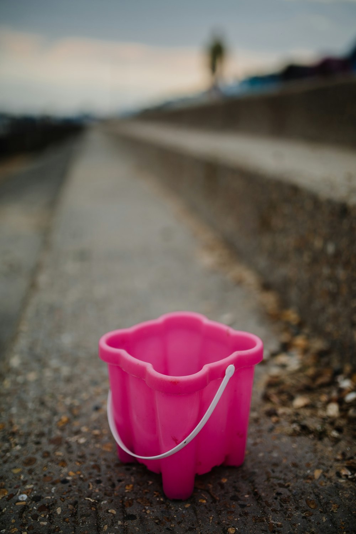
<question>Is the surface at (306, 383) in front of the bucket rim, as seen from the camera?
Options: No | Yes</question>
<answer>No</answer>
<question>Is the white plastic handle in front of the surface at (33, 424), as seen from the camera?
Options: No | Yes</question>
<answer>Yes</answer>
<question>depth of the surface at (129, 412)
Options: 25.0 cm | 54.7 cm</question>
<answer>54.7 cm</answer>
